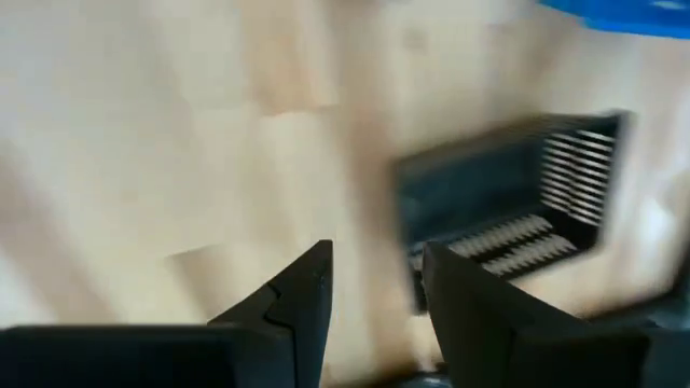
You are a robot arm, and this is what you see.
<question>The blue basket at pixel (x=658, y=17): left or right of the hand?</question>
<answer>right</answer>
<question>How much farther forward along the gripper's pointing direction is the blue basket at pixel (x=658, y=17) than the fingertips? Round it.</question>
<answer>around 0.11 m</answer>
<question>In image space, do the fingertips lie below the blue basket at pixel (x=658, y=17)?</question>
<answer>yes</answer>
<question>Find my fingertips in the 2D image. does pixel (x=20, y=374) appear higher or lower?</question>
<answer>lower</answer>
